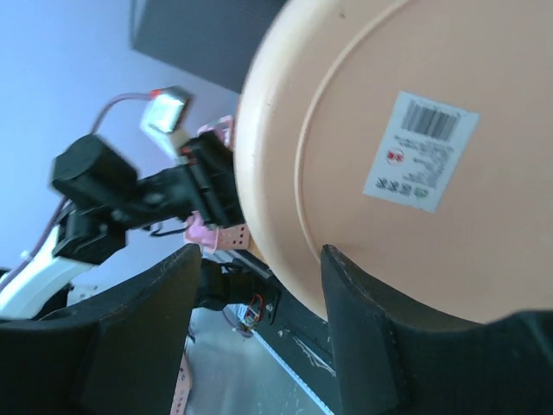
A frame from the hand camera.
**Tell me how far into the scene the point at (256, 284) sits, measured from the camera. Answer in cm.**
68.5 cm

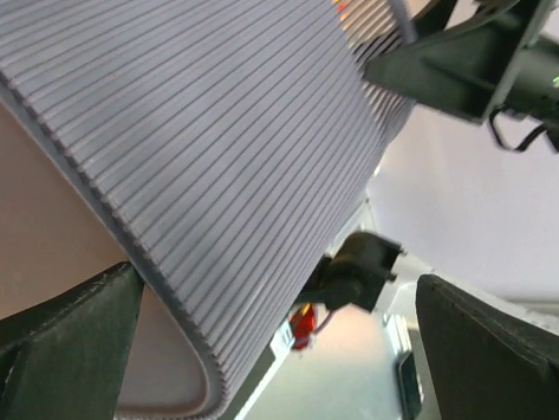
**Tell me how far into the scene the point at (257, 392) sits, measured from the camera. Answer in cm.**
55.0 cm

